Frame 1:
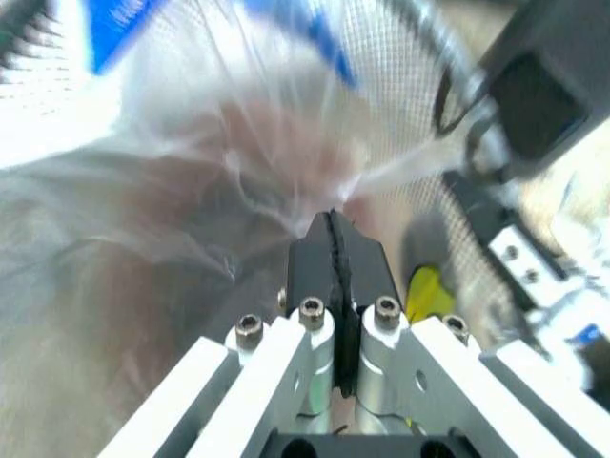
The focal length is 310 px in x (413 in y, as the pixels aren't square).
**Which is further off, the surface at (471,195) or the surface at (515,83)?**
The surface at (515,83).

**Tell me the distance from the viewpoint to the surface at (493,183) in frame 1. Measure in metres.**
Around 0.145 metres.

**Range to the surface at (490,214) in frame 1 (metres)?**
Around 0.144 metres.

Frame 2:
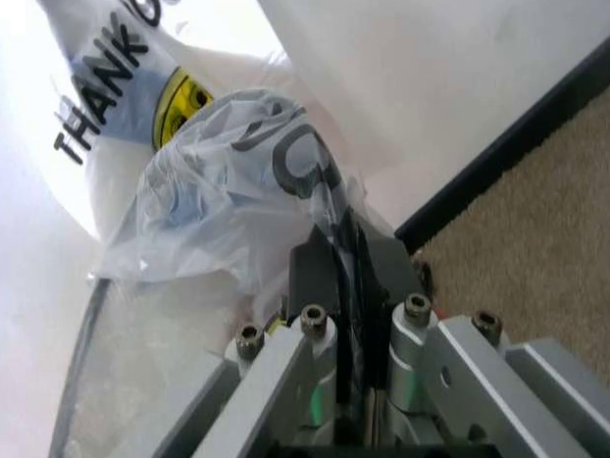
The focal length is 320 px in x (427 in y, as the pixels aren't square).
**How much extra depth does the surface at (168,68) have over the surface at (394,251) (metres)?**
Around 0.238 metres.

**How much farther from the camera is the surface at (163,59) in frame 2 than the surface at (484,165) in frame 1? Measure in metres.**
0.201 metres.

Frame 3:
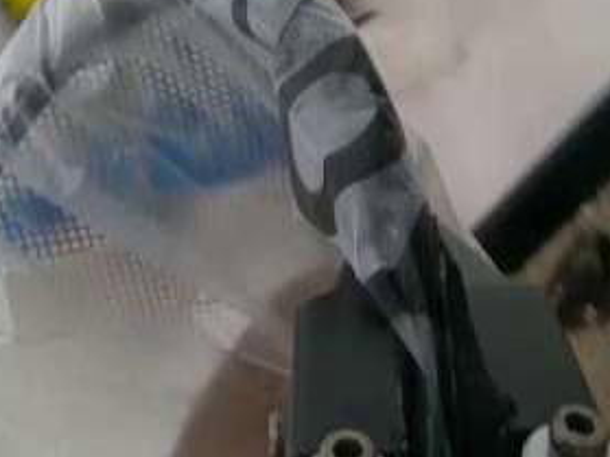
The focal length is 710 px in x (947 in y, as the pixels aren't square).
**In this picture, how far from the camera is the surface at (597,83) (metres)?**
Around 0.478 metres.

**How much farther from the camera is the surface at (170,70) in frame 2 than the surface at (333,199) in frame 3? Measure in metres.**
0.237 metres.

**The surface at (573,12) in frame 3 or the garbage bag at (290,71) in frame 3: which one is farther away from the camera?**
The surface at (573,12) in frame 3.

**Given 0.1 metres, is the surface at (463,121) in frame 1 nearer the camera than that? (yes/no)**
No.

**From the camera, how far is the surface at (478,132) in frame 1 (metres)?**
Around 0.143 metres.

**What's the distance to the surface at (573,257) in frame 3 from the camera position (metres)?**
Around 0.509 metres.

